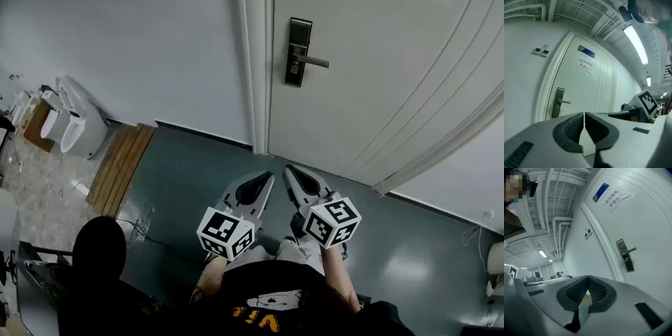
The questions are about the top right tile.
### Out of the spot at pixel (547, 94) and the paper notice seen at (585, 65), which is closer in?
the spot at pixel (547, 94)

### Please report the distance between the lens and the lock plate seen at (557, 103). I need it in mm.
481mm

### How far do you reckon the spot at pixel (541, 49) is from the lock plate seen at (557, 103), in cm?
67.1cm

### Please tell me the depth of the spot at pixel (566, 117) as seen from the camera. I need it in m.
0.076m

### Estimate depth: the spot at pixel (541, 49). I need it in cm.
45.2cm

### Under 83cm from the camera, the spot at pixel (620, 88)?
no

